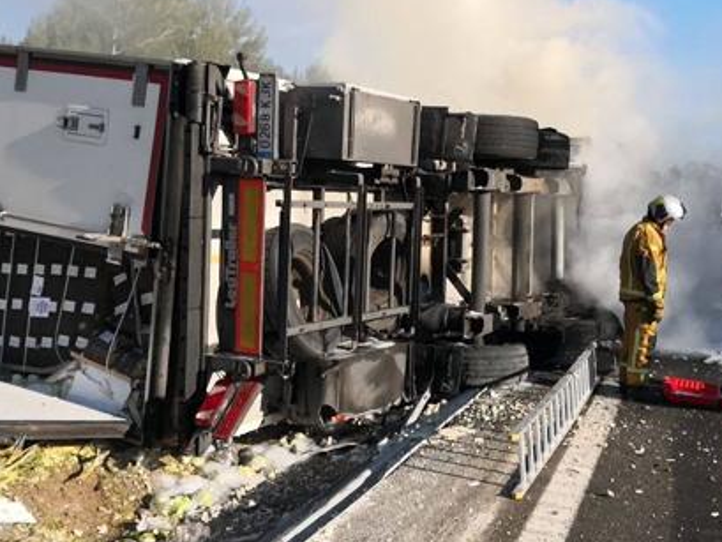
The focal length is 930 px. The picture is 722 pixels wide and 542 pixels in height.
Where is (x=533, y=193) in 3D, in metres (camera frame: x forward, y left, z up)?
(7.53, -1.40, 0.63)

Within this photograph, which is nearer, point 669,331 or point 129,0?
point 669,331

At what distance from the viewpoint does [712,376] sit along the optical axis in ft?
27.3

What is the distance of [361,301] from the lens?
5.72 metres

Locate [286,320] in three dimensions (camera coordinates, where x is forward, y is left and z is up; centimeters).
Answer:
(492, 39, -26)

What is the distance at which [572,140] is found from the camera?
873 cm

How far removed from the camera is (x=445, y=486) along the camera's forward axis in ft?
15.3

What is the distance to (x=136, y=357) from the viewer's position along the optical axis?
4.88m

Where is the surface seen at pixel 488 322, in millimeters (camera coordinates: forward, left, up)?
(6866, -938, -378)

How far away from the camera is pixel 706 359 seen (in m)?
9.16

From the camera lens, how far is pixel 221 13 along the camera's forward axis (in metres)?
31.5

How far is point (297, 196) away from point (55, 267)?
141 cm

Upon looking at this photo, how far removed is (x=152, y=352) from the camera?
15.5 feet

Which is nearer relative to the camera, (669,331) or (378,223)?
(378,223)

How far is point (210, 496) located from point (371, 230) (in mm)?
2054

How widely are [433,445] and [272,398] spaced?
0.95 m

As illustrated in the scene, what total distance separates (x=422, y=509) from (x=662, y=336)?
6.76m

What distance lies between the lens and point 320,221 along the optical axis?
5.29m

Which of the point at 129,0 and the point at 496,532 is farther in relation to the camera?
the point at 129,0

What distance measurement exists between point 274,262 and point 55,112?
1.40 metres

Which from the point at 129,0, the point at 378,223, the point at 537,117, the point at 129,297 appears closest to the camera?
the point at 129,297

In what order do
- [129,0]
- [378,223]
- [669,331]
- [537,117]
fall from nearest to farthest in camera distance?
[378,223], [669,331], [537,117], [129,0]

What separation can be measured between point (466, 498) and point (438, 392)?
215cm
